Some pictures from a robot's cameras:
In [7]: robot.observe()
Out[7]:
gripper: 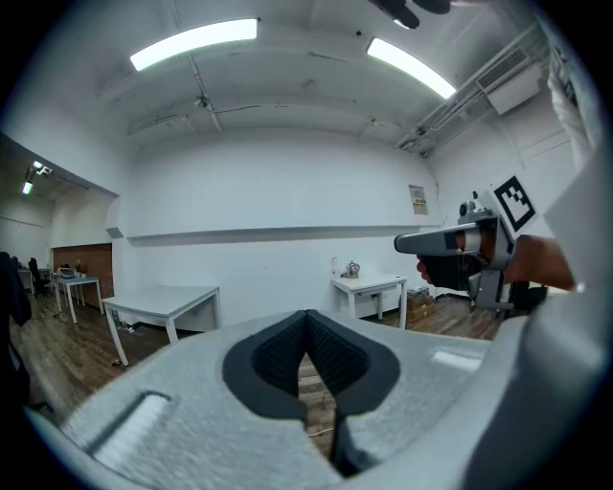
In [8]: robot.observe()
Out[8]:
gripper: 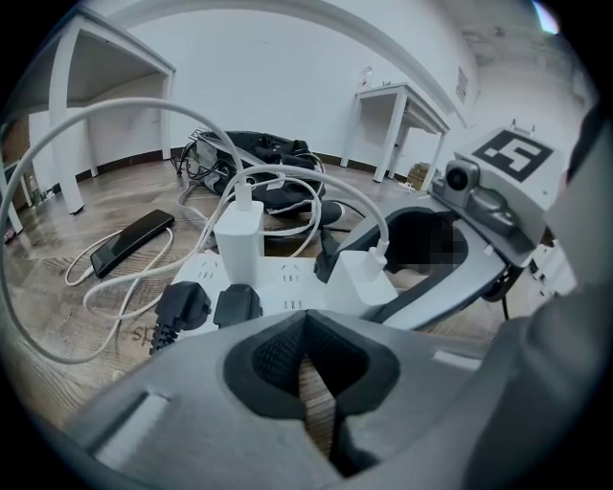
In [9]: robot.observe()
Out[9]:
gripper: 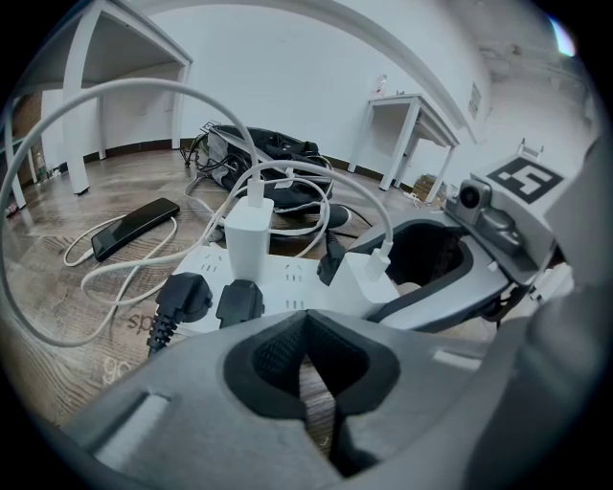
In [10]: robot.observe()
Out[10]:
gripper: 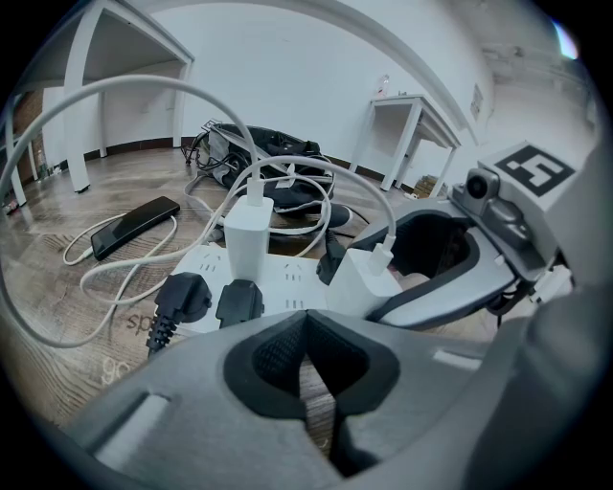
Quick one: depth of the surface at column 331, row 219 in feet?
0.7ft
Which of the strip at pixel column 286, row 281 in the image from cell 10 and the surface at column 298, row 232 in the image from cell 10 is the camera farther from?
the surface at column 298, row 232 in the image from cell 10
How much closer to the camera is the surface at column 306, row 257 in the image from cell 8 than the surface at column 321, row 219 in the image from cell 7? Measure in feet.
5.5ft
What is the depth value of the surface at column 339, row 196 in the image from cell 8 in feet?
1.6ft
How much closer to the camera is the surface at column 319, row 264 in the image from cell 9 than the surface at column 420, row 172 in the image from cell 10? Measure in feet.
4.8ft
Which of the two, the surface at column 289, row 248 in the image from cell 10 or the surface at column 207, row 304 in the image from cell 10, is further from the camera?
the surface at column 289, row 248 in the image from cell 10
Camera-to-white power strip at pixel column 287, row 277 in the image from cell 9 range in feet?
0.5ft
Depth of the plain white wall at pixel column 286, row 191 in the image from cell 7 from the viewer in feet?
6.0ft
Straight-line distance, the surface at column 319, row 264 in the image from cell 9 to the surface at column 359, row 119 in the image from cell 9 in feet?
5.2ft
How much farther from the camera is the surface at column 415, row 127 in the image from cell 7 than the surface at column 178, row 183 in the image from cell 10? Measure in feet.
4.4ft
